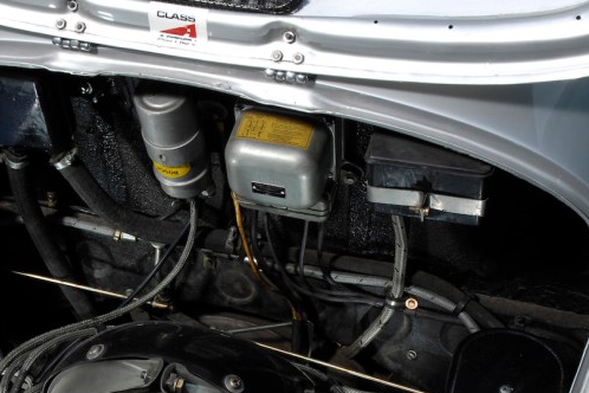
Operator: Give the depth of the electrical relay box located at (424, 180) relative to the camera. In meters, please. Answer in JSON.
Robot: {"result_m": 1.553}
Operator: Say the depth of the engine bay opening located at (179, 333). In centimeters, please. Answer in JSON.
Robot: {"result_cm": 158.5}
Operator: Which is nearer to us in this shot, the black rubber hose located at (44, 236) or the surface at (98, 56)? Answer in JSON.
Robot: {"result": "surface at (98, 56)"}
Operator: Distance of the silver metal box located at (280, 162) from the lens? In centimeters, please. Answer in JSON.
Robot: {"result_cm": 155.9}
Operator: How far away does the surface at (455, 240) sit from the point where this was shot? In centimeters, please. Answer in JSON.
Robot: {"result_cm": 173.5}
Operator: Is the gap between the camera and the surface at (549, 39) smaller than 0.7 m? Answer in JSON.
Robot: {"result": false}
